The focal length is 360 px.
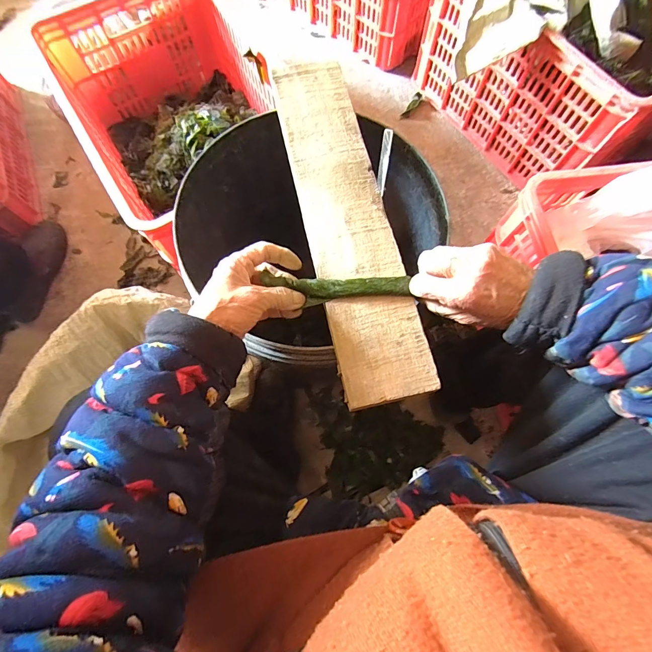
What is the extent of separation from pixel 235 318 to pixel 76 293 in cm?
70.6

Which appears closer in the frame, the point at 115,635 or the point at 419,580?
the point at 419,580

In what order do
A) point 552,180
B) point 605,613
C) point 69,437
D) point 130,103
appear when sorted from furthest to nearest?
point 130,103 → point 552,180 → point 69,437 → point 605,613

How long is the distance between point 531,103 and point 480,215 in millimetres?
235

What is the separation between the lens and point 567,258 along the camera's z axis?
294 millimetres

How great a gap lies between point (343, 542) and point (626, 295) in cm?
29.4

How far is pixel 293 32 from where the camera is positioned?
1.078 m

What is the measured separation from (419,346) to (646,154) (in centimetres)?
82.3

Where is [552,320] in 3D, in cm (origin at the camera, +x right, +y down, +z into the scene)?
(17.8, -0.4, 28.5)

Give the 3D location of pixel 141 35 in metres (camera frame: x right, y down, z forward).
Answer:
(-0.379, -0.596, 0.743)

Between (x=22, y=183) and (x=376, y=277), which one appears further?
(x=22, y=183)

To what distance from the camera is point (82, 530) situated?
206 mm

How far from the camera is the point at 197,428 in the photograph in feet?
0.869

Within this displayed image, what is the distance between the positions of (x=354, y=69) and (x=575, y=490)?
1.084 metres

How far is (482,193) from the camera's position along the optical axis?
883 mm

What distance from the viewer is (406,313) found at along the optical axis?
347 mm

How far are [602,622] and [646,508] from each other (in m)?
0.230

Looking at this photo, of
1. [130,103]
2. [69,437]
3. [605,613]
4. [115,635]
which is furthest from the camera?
[130,103]

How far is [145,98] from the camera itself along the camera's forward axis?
848mm

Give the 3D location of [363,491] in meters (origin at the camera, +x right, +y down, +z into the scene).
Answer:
(0.070, 0.307, 0.669)

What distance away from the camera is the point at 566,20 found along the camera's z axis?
2.164 ft

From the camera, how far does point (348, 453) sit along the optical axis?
0.699m
